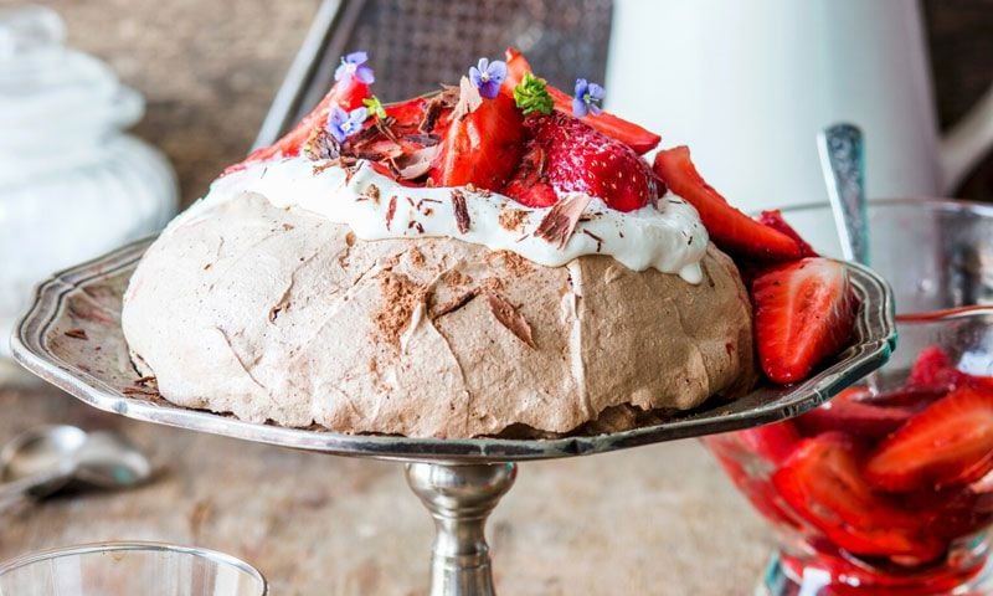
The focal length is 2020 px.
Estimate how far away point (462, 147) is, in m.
0.540
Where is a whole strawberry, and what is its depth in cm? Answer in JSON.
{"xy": [588, 163], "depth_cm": 54.0}
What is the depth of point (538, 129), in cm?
55.8
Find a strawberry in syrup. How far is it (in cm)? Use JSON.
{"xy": [848, 501], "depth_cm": 63.8}
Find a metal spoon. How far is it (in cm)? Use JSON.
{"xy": [845, 186], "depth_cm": 70.0}
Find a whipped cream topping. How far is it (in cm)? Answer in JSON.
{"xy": [487, 225], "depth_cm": 52.8}
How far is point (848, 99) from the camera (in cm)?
84.8
